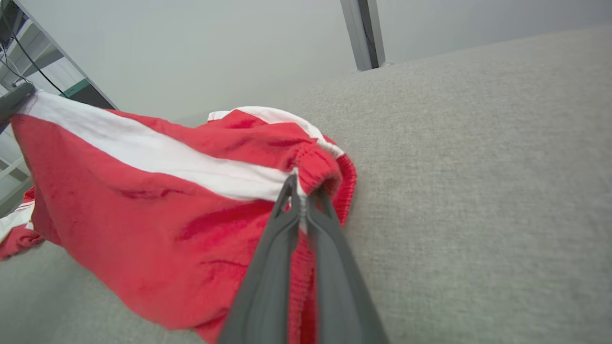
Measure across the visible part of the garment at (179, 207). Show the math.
Physical span ≈ 13.0 cm
Edges: (171, 327), (185, 127)
Span in pixels = √((185 − 171)² + (327 − 127)²) = 200 px
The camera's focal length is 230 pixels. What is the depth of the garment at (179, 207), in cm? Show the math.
Distance = focal length × physical span / span in pixels = 230 × 13.0 / 200 = 14.9 cm
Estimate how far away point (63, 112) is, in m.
0.18
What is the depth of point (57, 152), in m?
0.18
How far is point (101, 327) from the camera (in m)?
0.16
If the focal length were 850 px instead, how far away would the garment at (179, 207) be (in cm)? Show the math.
Distance = focal length × physical span / span in pixels = 850 × 13.0 / 200 = 55.2 cm
